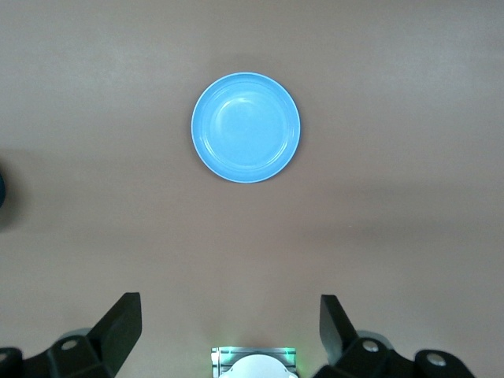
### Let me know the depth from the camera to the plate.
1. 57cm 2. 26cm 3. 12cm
1

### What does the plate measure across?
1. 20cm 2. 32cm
1

